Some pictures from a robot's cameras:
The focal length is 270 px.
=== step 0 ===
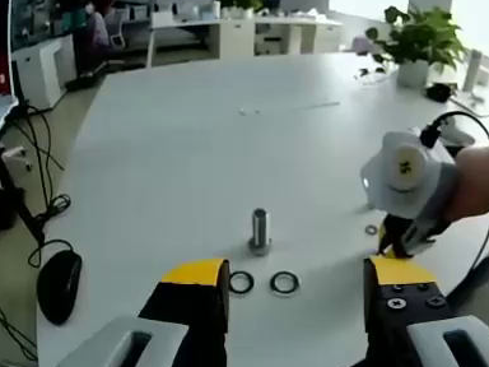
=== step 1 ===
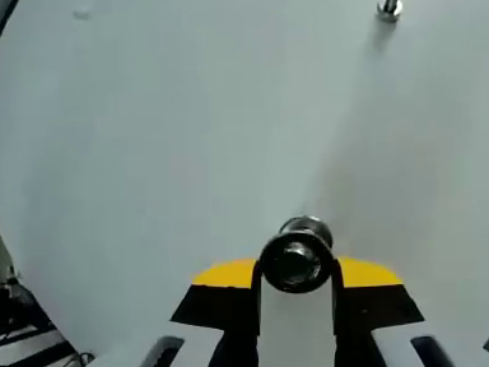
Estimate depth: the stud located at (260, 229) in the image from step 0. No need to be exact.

329 millimeters.

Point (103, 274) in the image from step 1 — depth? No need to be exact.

257 millimeters.

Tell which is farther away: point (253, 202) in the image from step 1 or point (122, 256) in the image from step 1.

Point (122, 256) in the image from step 1.

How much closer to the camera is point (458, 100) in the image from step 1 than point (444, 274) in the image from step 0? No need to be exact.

141 millimeters.

